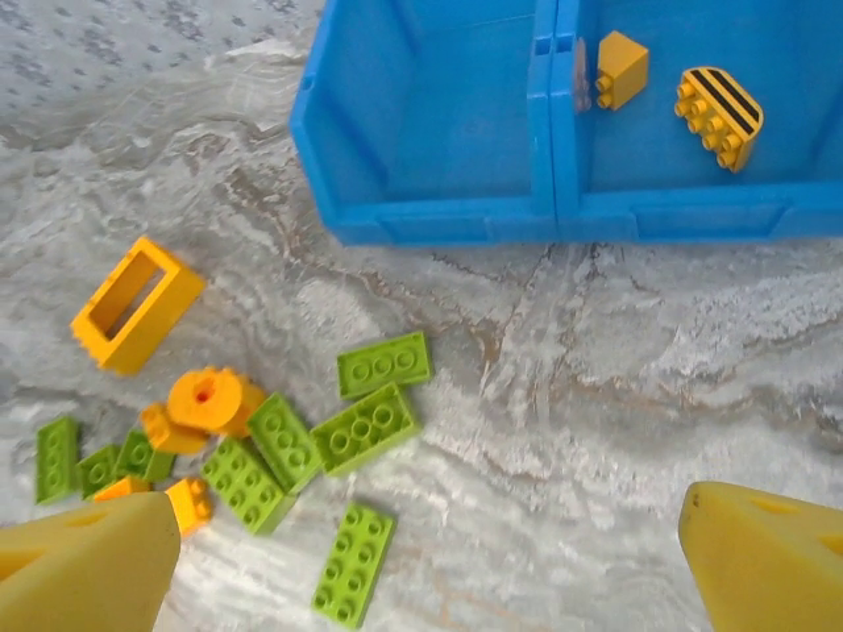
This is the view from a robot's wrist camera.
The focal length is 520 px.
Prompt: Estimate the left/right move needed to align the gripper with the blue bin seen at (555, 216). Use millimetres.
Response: Should be 74 mm right.

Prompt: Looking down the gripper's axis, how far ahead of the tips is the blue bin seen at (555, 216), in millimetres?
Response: That'd be 217 mm.

